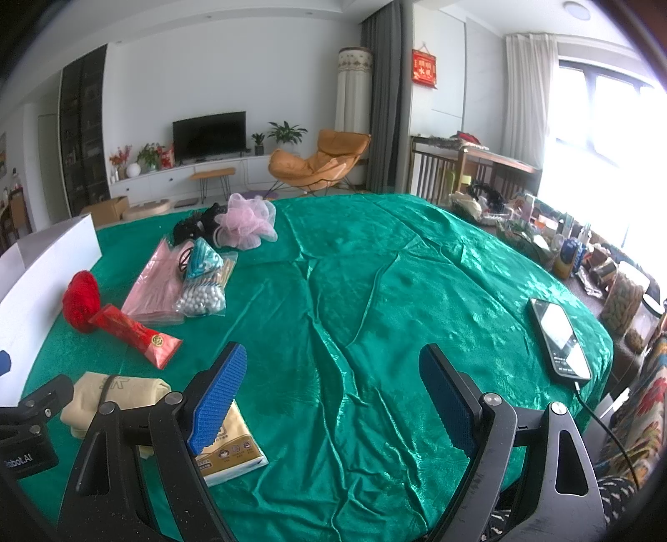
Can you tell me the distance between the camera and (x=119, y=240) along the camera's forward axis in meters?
0.46

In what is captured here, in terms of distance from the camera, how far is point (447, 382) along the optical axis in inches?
3.26

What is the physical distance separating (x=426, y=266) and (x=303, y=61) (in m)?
3.06

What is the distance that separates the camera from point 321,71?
227.9 centimetres

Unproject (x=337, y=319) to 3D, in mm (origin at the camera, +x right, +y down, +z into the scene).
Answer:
(8, 48, 283)

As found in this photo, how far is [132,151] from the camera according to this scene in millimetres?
2109

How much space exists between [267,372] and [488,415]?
0.638 feet

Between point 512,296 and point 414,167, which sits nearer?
point 512,296

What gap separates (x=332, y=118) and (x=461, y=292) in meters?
2.97

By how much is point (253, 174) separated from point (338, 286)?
106.56 inches

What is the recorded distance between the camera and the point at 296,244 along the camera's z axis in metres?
0.44

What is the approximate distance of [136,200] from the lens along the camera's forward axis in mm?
2306

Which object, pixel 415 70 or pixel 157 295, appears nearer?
pixel 157 295

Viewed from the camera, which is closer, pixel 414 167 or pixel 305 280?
pixel 305 280

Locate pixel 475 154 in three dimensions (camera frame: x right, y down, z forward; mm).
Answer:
(1142, -968, 1631)

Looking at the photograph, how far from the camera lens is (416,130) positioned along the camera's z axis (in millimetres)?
2139

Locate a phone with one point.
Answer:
(559, 338)

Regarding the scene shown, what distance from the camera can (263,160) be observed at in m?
2.61
